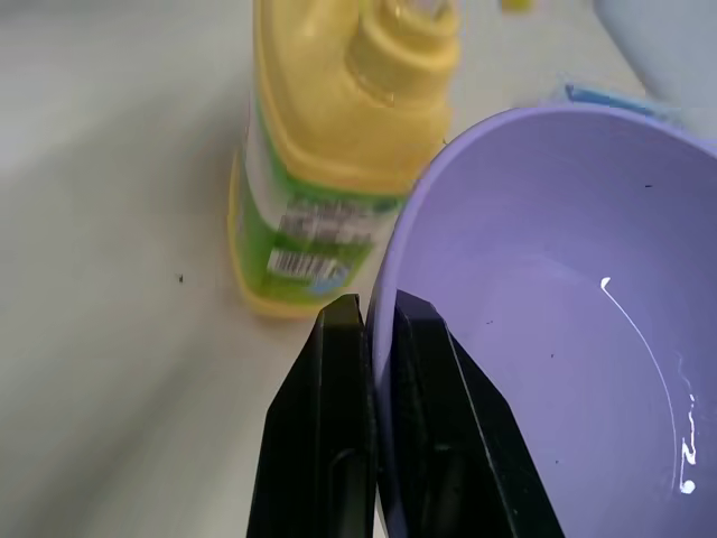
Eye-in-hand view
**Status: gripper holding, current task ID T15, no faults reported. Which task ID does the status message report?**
The status message reports task ID T15.

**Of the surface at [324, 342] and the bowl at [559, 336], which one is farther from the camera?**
bowl at [559, 336]

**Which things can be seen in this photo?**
A purple bowl, a yellow bottle with a green label, black gripper fingers and a pale surface are in view.

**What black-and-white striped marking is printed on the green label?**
The green label has a barcode printed on it.

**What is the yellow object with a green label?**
A plastic bottle.

